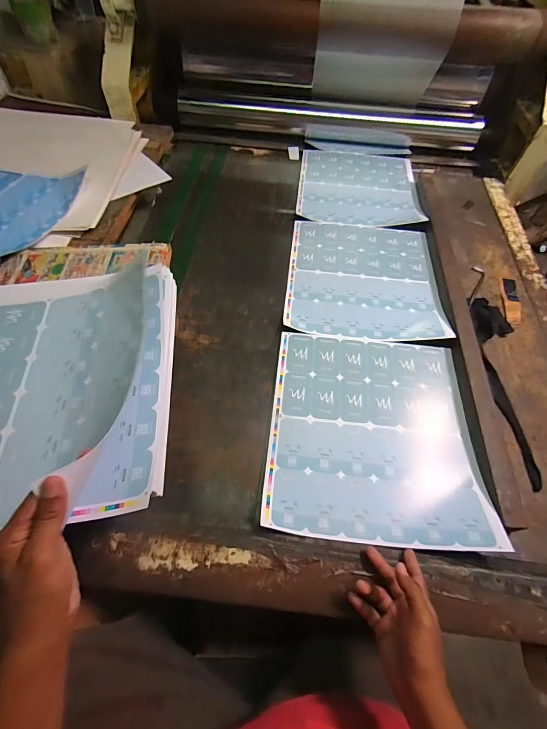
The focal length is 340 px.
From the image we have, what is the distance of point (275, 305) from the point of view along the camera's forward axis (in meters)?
0.77

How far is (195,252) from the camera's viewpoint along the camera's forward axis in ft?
2.77

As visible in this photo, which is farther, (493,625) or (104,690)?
(493,625)

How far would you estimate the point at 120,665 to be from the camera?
42.0 centimetres

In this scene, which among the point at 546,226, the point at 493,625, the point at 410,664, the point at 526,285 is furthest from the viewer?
the point at 546,226

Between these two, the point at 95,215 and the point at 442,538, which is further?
the point at 95,215

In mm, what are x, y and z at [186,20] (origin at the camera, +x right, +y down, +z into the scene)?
(-267, -1060, 1037)

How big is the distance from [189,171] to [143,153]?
0.471 feet

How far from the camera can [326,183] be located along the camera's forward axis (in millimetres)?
1036

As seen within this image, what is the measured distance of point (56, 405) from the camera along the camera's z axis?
1.414 feet

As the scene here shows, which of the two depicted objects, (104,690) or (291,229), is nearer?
(104,690)

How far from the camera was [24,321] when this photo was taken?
512mm

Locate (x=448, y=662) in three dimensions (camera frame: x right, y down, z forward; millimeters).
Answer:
(591, 1005, 1133)

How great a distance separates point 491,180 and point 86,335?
128.1 centimetres

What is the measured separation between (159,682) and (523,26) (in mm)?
1542

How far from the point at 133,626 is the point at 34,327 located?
1.510ft

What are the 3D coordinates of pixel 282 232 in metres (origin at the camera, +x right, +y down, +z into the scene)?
(0.024, -0.354, 0.901)

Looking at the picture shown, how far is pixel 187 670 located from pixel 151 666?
6.3 centimetres

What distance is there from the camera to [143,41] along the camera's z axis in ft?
3.39

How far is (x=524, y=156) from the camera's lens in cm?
103.2

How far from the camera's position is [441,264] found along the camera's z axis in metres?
0.81

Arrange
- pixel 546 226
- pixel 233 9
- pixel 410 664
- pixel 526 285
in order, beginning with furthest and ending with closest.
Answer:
pixel 546 226
pixel 233 9
pixel 526 285
pixel 410 664

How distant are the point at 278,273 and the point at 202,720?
0.79 m
